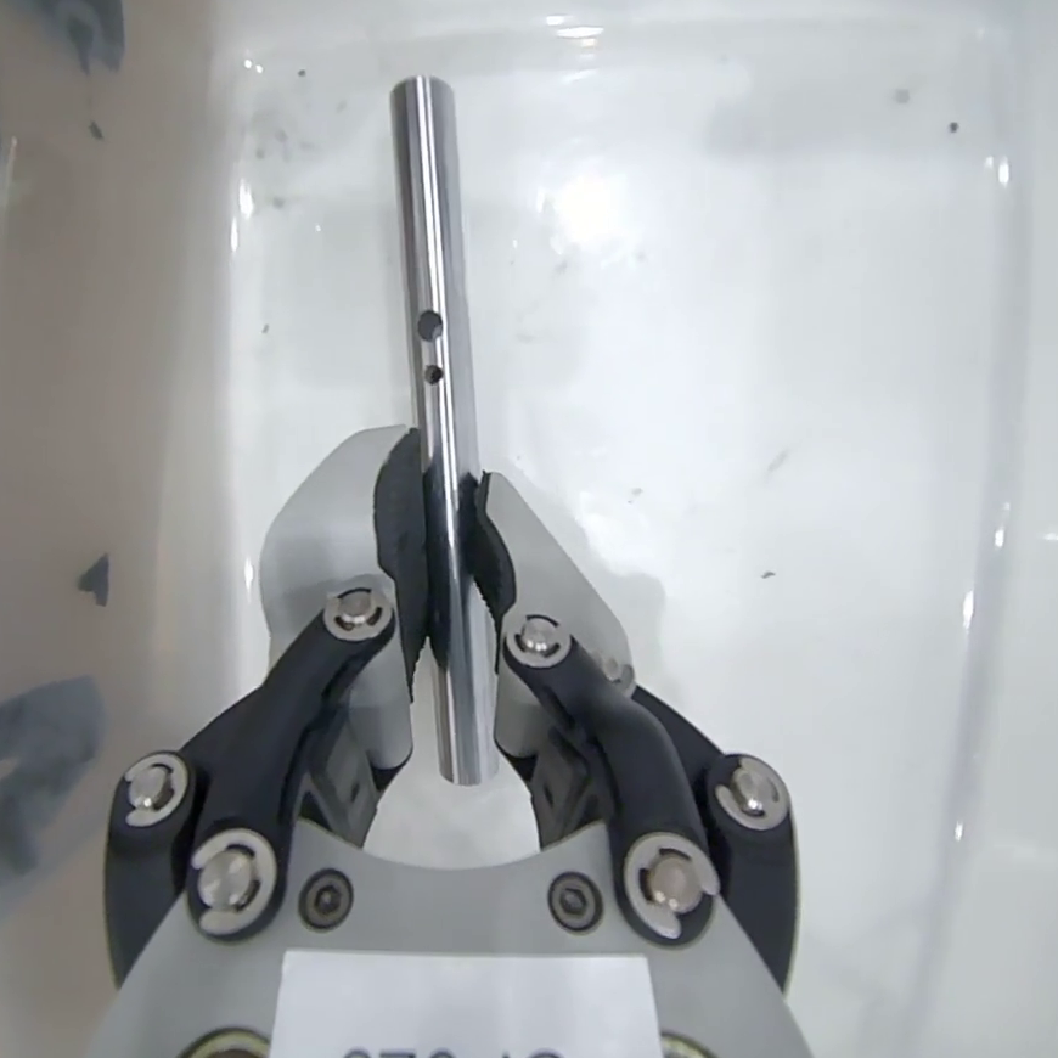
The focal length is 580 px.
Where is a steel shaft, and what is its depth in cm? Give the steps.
Pixel: (433, 265)
Endpoints: (421, 75), (471, 784)
Size in pixels = sqrt((471 - 421)^2 + (784 - 75)^2) = 711 px
Real size: about 15.3 cm
Distance from the camera = focal length * real size / size in pixels = 580 * 15.3 / 711 = 12.5 cm
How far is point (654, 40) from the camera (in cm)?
12.1
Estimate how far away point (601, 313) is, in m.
0.128
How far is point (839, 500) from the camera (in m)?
0.125
